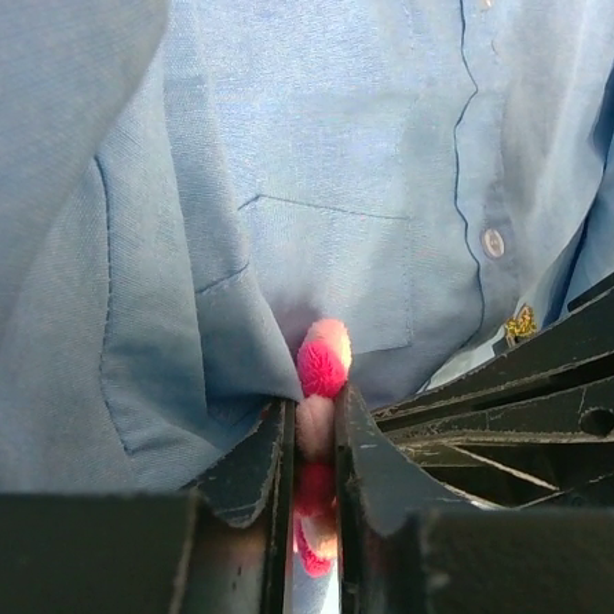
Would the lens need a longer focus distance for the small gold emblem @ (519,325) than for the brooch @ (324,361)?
Yes
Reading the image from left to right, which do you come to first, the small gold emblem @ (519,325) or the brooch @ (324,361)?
The brooch
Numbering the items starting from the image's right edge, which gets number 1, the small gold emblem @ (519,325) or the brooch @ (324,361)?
The small gold emblem
